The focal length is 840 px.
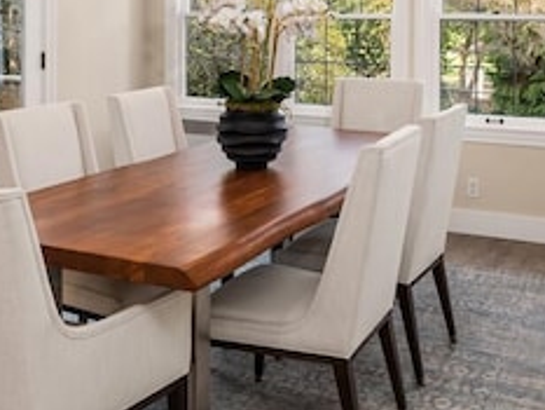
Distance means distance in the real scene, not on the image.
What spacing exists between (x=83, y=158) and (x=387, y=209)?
1475 mm

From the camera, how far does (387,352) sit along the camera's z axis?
2.79 metres

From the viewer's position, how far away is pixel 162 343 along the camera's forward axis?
218 centimetres

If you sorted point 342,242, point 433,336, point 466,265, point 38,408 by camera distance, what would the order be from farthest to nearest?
1. point 466,265
2. point 433,336
3. point 342,242
4. point 38,408

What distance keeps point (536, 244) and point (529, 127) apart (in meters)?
0.68

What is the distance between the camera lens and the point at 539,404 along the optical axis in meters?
2.97

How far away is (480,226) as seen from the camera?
5.15 metres

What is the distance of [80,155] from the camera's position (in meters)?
3.37

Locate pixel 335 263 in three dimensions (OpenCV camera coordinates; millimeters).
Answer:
(175, 154, 2358)

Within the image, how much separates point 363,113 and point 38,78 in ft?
6.60

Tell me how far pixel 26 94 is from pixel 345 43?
2029 mm

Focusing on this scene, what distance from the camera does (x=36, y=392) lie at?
1.85 metres

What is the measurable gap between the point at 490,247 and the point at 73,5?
116 inches

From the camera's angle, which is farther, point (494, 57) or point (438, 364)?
point (494, 57)

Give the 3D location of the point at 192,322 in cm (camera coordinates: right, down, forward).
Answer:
(-21, 30, 231)

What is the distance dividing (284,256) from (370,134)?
3.52 ft

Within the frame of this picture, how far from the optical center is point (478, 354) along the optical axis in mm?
3379

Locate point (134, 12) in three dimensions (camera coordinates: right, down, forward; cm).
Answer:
(-97, -136, 581)

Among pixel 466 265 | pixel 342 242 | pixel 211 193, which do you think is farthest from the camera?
pixel 466 265

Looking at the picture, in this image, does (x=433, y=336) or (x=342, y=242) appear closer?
(x=342, y=242)

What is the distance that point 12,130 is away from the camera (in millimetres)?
3039

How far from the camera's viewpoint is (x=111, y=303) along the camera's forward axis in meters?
2.74
